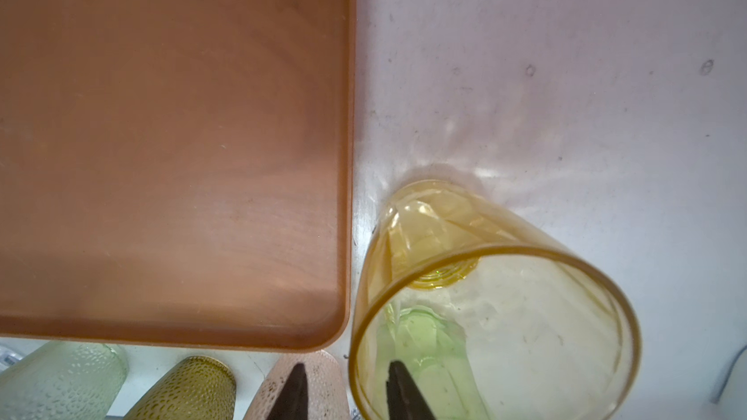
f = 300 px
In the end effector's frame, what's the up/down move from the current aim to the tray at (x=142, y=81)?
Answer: Up 7.4 cm.
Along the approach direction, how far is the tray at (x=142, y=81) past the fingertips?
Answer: 9.7 cm.
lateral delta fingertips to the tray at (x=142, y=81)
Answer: Left 9.6 cm.
